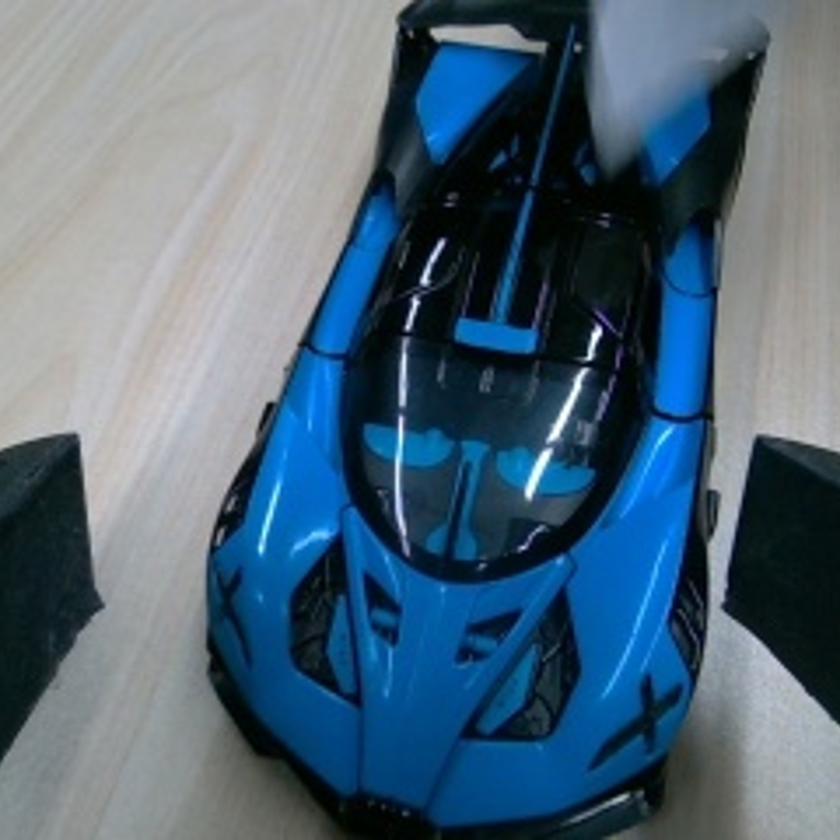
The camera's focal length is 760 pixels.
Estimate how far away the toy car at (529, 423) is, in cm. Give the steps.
True span ~ 5.3 cm
Endpoints: (281, 399), (709, 441)
Span in the image = sqrt((709 - 281)**2 + (441 - 399)**2) = 430 px
Depth = focal length * true span / span in the image = 760 * 5.3 / 430 = 9.4 cm
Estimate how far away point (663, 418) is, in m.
0.097
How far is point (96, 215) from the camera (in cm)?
18.0
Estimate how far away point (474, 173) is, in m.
0.110
